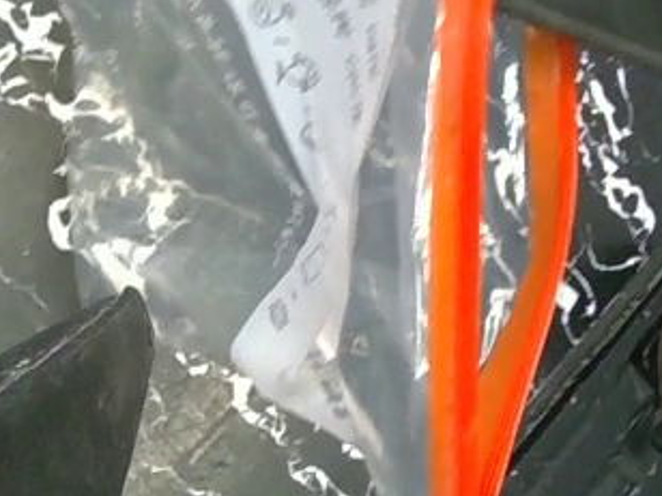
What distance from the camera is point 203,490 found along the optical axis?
15.21 inches

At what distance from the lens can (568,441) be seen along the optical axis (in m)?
0.48

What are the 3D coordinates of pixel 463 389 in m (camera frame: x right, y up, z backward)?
(0.029, -0.031, -0.203)

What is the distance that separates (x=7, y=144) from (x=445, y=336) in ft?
0.76

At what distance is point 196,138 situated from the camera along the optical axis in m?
0.40

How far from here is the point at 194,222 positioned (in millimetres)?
399

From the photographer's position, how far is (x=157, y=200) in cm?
39.3

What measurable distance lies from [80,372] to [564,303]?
0.40 metres

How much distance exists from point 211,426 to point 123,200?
99 mm

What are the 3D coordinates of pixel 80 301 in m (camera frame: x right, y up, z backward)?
(-0.096, -0.020, -0.374)

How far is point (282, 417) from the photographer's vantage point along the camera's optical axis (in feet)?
1.33

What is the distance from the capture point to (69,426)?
0.12 metres

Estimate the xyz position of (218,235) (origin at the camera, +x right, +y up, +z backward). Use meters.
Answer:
(-0.047, 0.006, -0.401)

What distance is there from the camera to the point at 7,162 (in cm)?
36.8

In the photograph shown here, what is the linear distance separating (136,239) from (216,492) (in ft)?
0.35

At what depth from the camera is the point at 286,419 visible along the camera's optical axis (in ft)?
1.33
